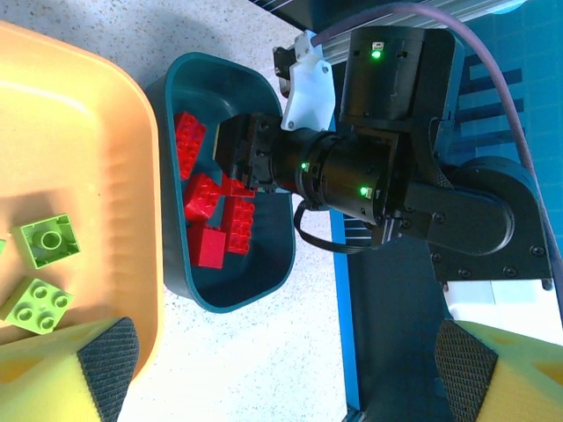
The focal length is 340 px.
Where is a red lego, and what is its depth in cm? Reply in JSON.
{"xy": [206, 241], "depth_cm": 34.8}
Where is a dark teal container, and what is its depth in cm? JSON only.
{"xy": [204, 85], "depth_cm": 37.7}
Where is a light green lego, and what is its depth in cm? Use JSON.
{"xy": [38, 305], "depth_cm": 23.8}
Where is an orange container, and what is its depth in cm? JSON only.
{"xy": [79, 136], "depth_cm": 28.3}
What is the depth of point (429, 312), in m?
0.605
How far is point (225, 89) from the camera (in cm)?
39.4
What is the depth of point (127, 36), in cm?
32.6
